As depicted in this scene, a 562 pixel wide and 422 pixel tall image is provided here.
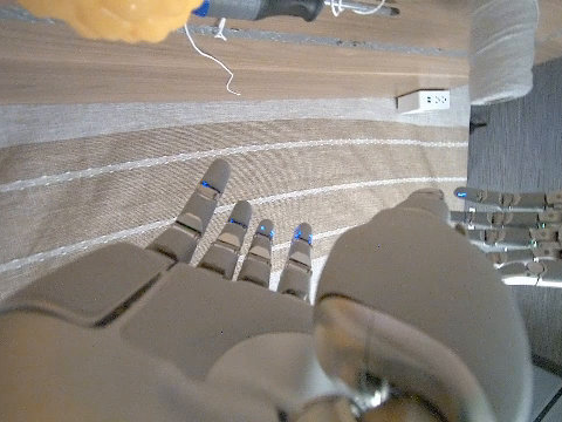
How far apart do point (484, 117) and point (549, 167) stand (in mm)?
399

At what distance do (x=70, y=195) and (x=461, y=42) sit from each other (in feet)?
2.137

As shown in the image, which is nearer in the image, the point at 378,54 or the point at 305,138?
the point at 378,54

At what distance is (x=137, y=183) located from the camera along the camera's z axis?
17.92 inches

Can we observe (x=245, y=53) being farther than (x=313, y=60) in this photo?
No

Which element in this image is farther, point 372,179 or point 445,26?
point 372,179

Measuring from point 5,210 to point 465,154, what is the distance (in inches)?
47.90

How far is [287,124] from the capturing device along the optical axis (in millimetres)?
593

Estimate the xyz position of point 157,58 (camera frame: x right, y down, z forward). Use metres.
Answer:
(-0.141, -0.161, 0.297)

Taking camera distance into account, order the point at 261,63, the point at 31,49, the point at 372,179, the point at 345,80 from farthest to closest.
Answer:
the point at 372,179
the point at 345,80
the point at 261,63
the point at 31,49

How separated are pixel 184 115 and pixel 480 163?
6.009ft

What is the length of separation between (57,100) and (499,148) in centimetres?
199.1

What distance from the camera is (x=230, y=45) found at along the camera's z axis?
295 mm

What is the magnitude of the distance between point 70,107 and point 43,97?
0.043 metres

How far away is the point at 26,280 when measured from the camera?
392 mm

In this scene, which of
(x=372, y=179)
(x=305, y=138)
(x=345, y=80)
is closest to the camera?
(x=345, y=80)

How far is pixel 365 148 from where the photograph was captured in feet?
2.347

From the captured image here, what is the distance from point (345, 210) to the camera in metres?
0.697

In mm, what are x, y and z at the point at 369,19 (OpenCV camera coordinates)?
(96, -192, 289)

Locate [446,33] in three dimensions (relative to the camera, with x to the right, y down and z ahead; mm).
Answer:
(224, -222, 363)

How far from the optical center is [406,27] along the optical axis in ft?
1.065

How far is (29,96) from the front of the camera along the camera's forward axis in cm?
34.8

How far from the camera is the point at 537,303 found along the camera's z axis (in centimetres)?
154.8
